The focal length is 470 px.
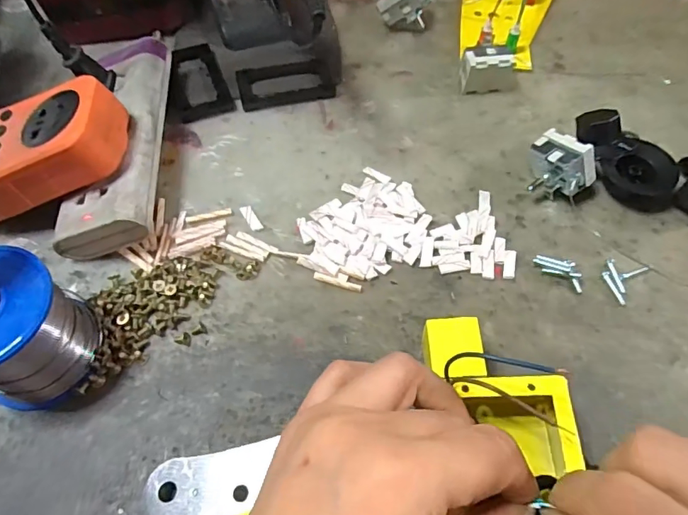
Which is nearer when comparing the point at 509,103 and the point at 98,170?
the point at 98,170

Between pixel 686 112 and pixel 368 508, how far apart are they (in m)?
0.396

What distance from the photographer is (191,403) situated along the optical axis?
259 millimetres

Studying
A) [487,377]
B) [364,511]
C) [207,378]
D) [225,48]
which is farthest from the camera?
[225,48]

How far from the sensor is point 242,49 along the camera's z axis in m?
0.416

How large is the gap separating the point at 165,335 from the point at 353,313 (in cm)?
11.2

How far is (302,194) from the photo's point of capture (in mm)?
334

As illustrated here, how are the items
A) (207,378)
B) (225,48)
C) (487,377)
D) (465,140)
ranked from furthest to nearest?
(225,48), (465,140), (207,378), (487,377)

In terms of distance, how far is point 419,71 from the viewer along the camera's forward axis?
403 millimetres

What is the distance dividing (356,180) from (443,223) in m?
0.070

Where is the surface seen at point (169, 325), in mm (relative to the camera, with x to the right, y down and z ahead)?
(-103, 40, 280)

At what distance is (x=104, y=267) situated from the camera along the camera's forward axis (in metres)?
0.303

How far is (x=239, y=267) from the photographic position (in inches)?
11.78

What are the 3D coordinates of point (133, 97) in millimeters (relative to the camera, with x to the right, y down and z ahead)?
(-145, -110, 325)

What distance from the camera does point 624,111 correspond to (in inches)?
14.67

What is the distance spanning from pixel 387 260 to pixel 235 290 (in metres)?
0.097

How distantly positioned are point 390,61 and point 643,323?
28.0 centimetres

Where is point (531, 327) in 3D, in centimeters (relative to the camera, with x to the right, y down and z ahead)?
(11.1, 4.1, 28.3)

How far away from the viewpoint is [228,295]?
292 mm

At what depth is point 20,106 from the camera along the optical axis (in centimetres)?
30.2

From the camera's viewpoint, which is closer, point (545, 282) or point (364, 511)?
point (364, 511)

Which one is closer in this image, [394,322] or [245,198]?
[394,322]

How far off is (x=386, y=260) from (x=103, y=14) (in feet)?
1.049
